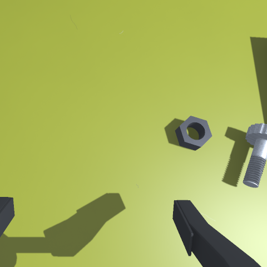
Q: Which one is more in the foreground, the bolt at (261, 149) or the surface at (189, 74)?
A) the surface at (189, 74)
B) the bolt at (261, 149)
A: B
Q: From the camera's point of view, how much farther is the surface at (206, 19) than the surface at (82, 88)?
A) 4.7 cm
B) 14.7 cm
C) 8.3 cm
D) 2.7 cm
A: A
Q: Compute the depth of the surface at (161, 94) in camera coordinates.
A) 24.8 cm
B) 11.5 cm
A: A
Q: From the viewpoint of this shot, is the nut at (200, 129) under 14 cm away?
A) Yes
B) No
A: B
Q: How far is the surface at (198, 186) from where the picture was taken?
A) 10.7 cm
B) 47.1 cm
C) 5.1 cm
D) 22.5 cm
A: D
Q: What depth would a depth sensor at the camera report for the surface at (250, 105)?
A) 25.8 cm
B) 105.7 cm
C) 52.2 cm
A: A
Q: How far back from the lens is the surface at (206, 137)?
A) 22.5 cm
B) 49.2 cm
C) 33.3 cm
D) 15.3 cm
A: A
